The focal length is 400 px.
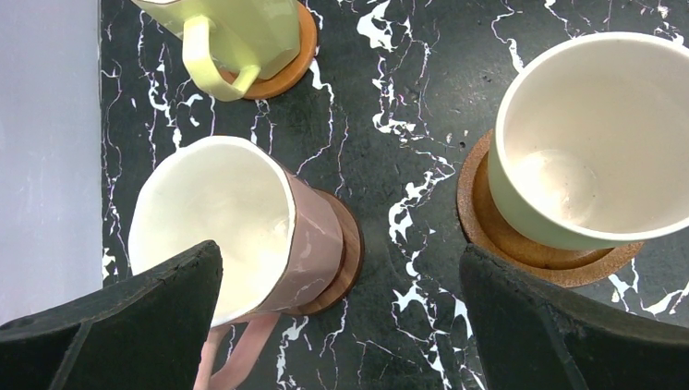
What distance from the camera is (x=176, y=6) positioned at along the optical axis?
0.211m

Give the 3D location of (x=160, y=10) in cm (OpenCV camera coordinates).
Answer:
(-10.0, -10.0, 21.6)

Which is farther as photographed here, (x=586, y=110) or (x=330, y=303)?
(x=330, y=303)

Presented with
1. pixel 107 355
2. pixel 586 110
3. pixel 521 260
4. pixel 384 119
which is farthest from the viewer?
pixel 384 119

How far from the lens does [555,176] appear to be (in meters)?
0.237

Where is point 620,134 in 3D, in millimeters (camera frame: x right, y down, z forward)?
(135, -30, 193)

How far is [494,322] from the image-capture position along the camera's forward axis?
11.5 centimetres

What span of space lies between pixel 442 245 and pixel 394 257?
0.032 metres

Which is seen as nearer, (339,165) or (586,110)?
(586,110)

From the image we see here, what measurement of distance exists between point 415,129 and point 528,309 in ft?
0.659

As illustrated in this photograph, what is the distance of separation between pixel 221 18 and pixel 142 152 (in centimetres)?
16.7

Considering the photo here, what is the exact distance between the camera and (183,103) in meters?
0.339

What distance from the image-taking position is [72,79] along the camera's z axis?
375mm

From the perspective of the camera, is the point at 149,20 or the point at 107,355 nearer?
the point at 107,355

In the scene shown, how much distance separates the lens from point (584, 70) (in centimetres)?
16.9

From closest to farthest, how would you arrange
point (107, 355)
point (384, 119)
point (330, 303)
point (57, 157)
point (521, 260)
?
point (107, 355) → point (521, 260) → point (330, 303) → point (384, 119) → point (57, 157)

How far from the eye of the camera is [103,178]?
0.346 metres

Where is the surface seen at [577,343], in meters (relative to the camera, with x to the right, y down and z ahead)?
(0.044, 0.028, 0.074)

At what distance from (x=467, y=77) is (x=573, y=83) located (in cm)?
10.7

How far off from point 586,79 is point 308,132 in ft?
0.606

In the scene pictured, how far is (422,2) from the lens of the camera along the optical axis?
300 millimetres

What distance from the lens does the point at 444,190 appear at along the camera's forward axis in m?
0.267

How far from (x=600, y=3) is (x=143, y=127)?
1.185ft
